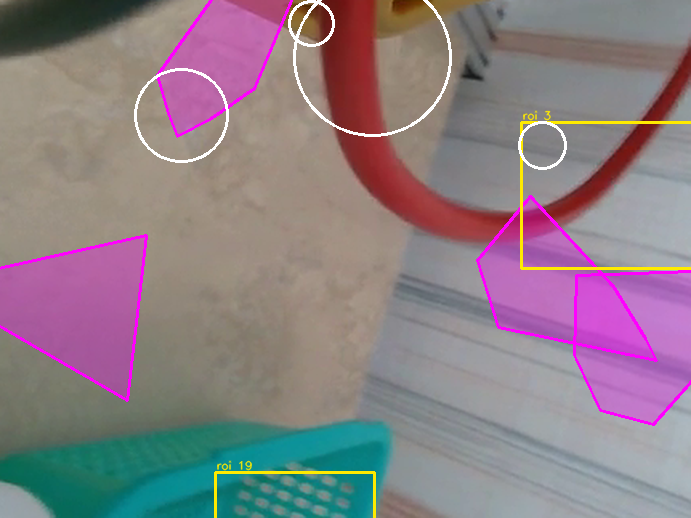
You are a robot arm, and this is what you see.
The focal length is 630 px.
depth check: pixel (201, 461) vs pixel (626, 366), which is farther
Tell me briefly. When pixel (201, 461) and pixel (626, 366) are compared by camera distance, the farther is pixel (626, 366).
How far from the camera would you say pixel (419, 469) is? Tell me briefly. Measured from the camera, pixel (419, 469) is 66.2 cm away.
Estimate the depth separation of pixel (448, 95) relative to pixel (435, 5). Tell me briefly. Pixel (448, 95) is more remote from the camera than pixel (435, 5) by 55.1 cm.
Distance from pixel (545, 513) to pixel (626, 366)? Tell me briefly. A straight line from pixel (626, 366) to pixel (545, 513) would be 16.0 cm long.
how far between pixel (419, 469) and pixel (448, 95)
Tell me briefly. Going straight from pixel (419, 469) to pixel (448, 95) covers 38.6 cm.
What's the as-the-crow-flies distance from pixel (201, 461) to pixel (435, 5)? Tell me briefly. The distance separating pixel (201, 461) and pixel (435, 5) is roughly 22.1 cm.
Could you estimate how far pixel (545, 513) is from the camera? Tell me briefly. From the viewpoint of this photo, pixel (545, 513) is 60.1 cm away.
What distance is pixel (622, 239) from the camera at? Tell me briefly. Pixel (622, 239) is at a depth of 61.1 cm.
